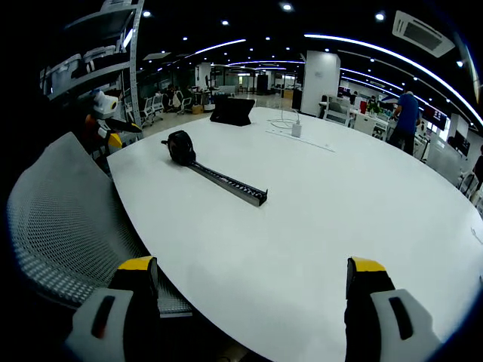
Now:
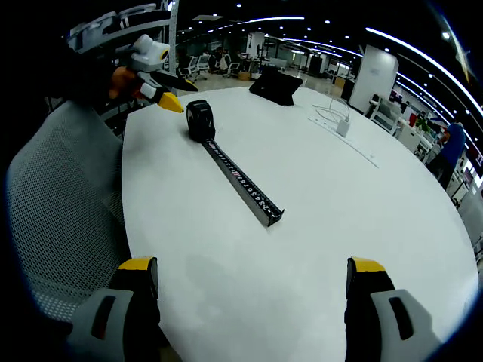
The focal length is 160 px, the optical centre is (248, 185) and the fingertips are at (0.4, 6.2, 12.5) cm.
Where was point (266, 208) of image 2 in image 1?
[254, 194]
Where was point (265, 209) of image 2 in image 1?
[253, 194]
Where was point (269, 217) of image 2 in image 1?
[258, 199]
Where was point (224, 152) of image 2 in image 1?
[208, 168]
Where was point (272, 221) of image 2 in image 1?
[261, 201]
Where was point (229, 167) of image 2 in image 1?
[216, 176]
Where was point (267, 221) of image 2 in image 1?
[258, 202]
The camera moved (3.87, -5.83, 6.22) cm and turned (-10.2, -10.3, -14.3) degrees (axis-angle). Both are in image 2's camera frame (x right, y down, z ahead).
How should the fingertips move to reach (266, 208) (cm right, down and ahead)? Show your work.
Match in image 1: (254, 194)
Lens distortion: small
With the camera's turn undone = (254, 194) rotated by (10.2, 10.3, 14.3) degrees = (284, 170)
Disparity in y = 170 - 208 = -38 px
Pixels from centre = 170 - 185 = -15 px
Depth = (focal length * move down - pixels from centre * move ahead) / disparity = (160 * (-5.83) - (-15) * 6.22) / (-38) = (-932.8 - (-93.3)) / (-38) = -839.5 / (-38) = 22.1 cm
Right of the camera: about 2.6 cm
Down from the camera: about 3.3 cm
From the fingertips = (right, down, depth) - fingertips = (2.6, 3.3, 22.1) - (0.4, 6.2, 12.5) = (2.2, -2.9, 9.6) cm
If I closed now, would that point be between the fingertips? no
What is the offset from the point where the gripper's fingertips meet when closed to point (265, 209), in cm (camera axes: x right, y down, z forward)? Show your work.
Match in image 1: (253, 194)
Lens distortion: small
With the camera's turn undone = (253, 194) rotated by (10.2, 10.3, 14.3) degrees = (283, 170)
Disparity in y = 170 - 209 = -39 px
Pixels from centre = 170 - 185 = -15 px
Depth = (focal length * move down - pixels from centre * move ahead) / disparity = (160 * (-5.83) - (-15) * 6.22) / (-39) = (-932.8 - (-93.3)) / (-39) = -839.5 / (-39) = 21.5 cm
Right of the camera = (x - centre x) * depth / focal length = (265 - 248) * 21.5 / 160 = 2.3 cm
Down from the camera = (y - centre y) * depth / focal length = (209 - 185) * 21.5 / 160 = 3.2 cm
From the fingertips = (right, down, depth) - fingertips = (2.3, 3.2, 21.5) - (0.4, 6.2, 12.5) = (1.9, -3.0, 9.0) cm
If I closed now, would that point be between the fingertips? no
